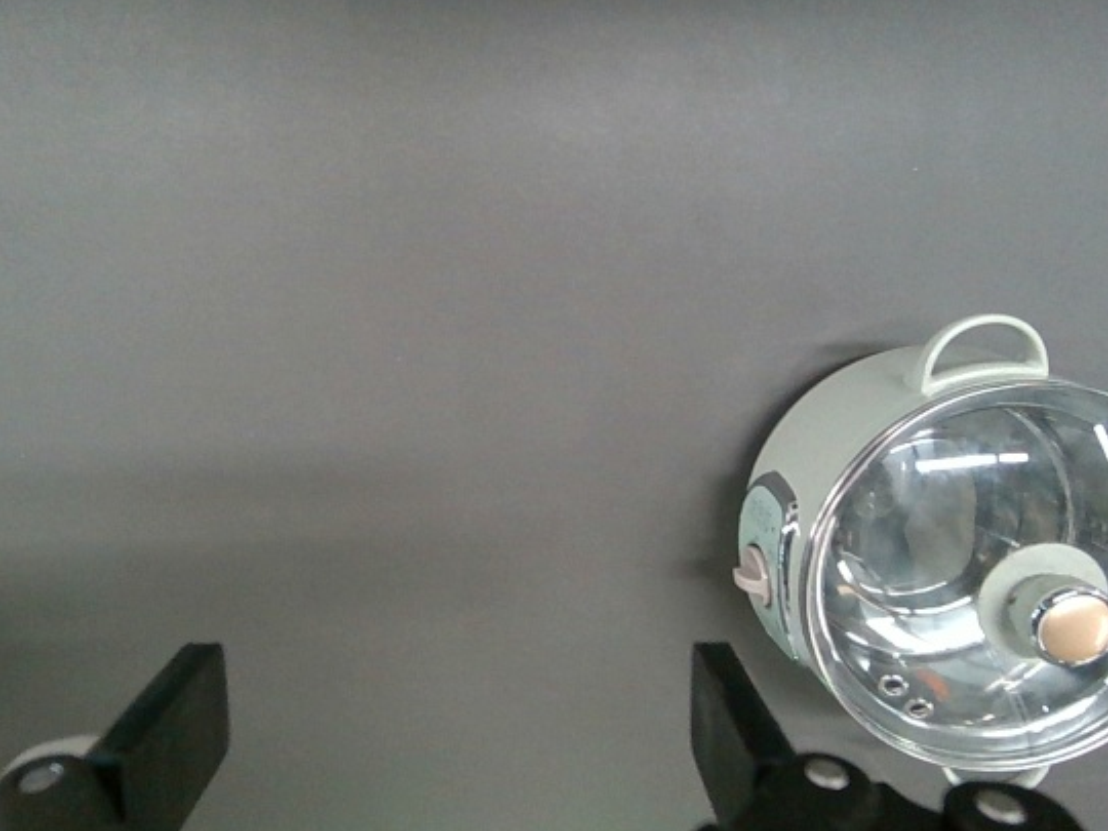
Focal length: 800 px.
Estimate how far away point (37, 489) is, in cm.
59.4
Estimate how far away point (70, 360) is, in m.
0.574
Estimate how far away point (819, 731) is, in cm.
62.6
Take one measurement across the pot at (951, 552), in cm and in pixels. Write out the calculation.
True size ~ 26.3 cm
Edge pixels: (940, 331), (940, 766)
Size in pixels = 766 - 331 = 435 px
